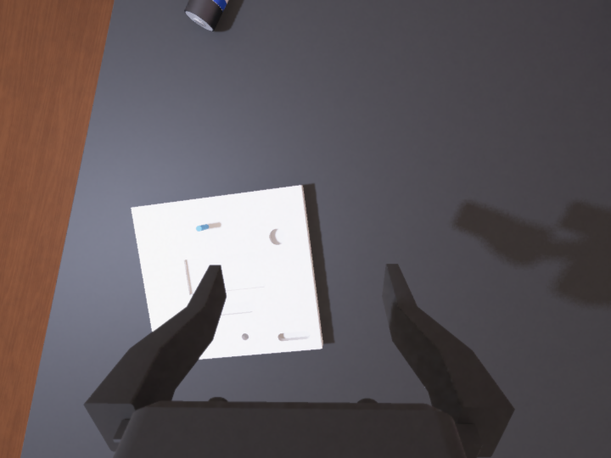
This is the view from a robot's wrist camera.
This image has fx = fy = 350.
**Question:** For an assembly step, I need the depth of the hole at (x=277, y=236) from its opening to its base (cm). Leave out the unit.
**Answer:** 0.6

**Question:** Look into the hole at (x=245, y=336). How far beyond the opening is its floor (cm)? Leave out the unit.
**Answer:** 0.6

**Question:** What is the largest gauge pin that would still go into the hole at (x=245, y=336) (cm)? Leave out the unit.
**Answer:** 0.7

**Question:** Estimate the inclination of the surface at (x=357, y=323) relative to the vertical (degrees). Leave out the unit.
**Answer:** 90

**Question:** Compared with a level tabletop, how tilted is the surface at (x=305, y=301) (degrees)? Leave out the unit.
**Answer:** 0

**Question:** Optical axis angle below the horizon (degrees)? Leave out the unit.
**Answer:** 83

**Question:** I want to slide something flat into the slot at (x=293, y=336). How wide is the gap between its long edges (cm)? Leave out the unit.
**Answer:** 0.7

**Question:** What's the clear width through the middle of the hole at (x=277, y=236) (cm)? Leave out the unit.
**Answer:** 1.4

